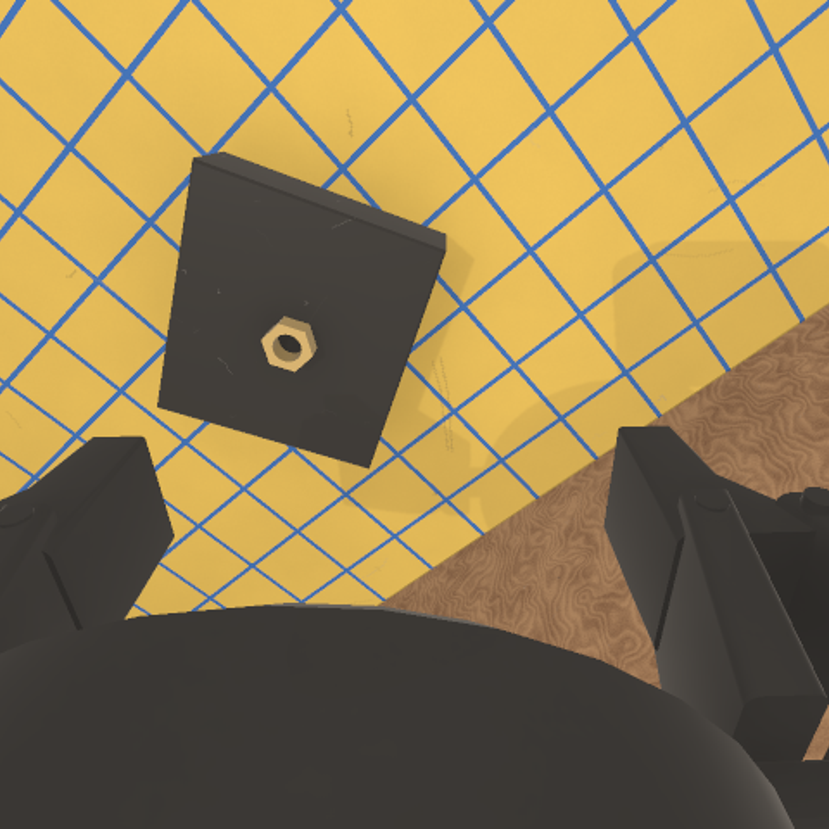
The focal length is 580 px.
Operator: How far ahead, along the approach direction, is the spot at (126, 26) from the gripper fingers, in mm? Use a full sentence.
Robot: The spot at (126, 26) lies ahead of the gripper tips, along the gripper axis, by 100 millimetres.
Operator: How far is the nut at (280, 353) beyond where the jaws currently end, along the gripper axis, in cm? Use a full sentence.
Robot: The forward offset of the nut at (280, 353) from the gripper's fingertips along the gripper's axis is 7 centimetres.
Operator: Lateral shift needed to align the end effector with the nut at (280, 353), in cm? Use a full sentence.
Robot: The arm's lateral step to align the jaws with the nut at (280, 353) is 4 centimetres left.
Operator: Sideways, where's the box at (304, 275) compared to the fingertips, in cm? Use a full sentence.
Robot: The TCP must translate sideways to align with the box at (304, 275), by 3 centimetres left.
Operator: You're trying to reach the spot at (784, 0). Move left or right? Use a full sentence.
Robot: To bring the tool in line with the spot at (784, 0), nudge it right.
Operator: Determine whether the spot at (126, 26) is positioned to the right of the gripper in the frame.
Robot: no
